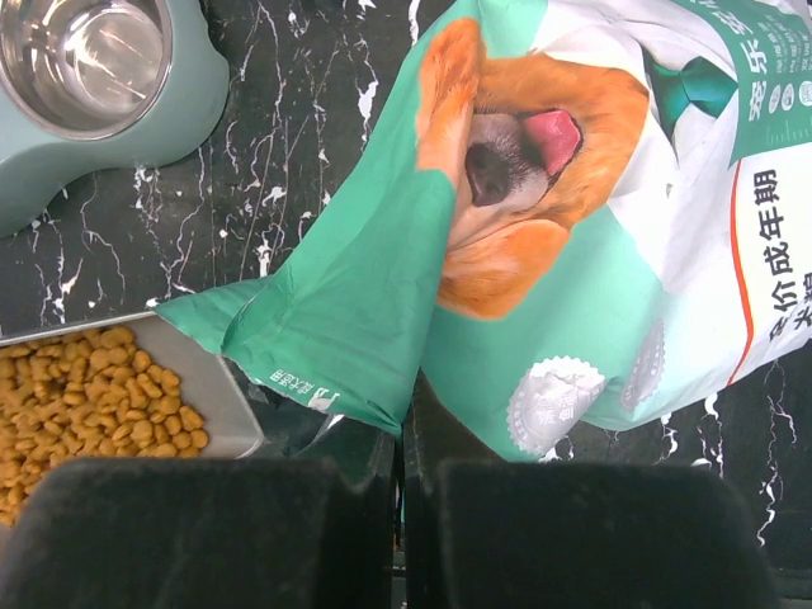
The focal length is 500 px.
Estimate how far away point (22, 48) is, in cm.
35.5
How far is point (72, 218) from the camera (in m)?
0.416
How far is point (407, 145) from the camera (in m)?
0.136
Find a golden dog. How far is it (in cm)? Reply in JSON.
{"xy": [534, 133], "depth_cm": 14.5}
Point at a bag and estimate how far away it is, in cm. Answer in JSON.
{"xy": [581, 170], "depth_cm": 14.5}
